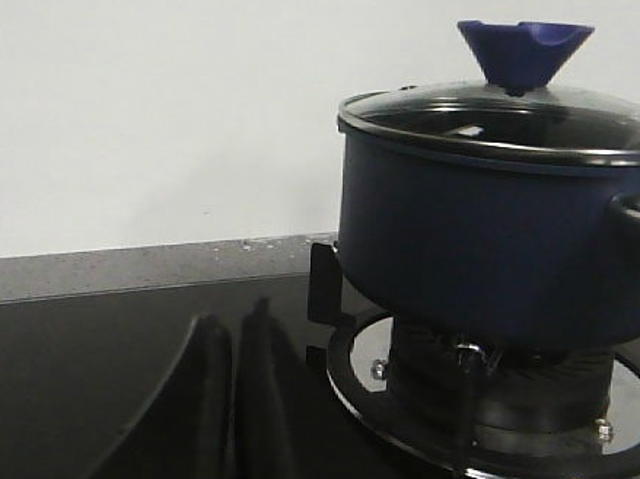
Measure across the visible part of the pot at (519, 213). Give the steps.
Real size ≈ 14.1 cm
Edge pixels: (518, 347), (522, 23)
Size in pixels = sqrt((522 - 518)^2 + (347 - 23)^2) = 324 px
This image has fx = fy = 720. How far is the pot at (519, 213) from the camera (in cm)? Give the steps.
Distance = focal length * real size / size in pixels = 720 * 14.1 / 324 = 31.3 cm
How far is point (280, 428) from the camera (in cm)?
8.0
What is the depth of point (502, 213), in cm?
29.3
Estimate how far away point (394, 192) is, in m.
0.33
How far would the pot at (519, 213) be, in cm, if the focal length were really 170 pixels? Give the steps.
Distance = focal length * real size / size in pixels = 170 * 14.1 / 324 = 7.4 cm
